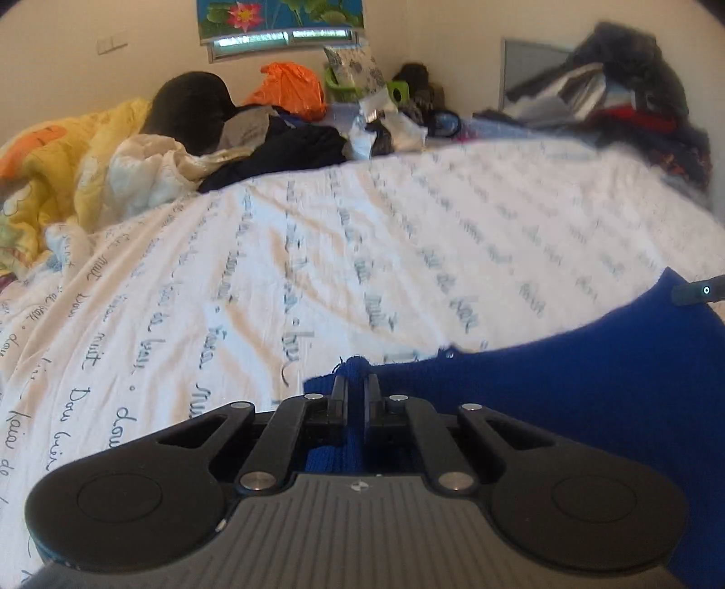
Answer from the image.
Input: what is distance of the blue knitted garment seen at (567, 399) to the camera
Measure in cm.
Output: 17.3
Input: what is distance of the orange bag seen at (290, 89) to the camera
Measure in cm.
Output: 115.5
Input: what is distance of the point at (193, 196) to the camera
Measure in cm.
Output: 51.6
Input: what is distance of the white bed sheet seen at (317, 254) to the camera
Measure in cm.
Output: 33.0
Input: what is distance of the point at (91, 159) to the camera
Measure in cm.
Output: 46.8
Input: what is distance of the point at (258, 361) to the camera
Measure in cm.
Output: 22.6
